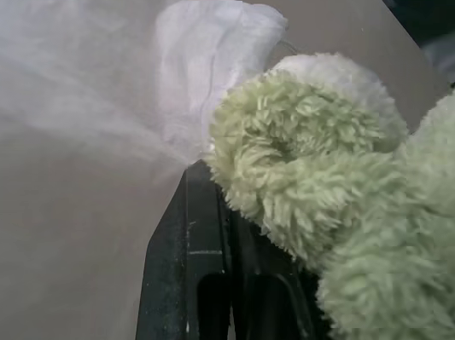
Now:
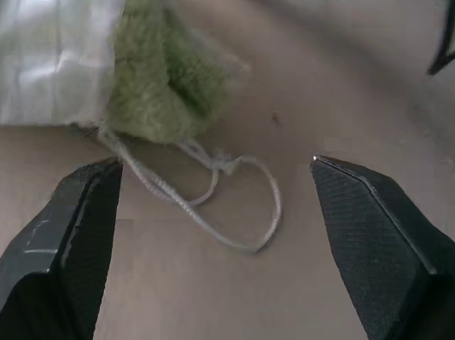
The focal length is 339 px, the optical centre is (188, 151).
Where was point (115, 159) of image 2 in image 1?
on the gripper
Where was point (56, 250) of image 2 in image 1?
on the gripper
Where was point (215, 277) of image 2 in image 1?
out of view
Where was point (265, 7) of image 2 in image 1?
hidden
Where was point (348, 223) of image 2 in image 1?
on the gripper
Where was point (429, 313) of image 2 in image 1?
on the gripper
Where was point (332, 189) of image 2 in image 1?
on the gripper
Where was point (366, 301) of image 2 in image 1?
on the gripper
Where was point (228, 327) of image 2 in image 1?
out of view
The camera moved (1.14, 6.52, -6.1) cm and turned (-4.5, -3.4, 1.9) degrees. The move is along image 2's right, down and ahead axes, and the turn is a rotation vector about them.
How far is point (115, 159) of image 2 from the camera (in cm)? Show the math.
Match in image 1: it moves with the camera, so can't triangulate
Depth ≈ 9.5 cm
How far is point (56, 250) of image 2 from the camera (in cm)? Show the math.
Match in image 1: it moves with the camera, so can't triangulate
Depth ≈ 6.0 cm
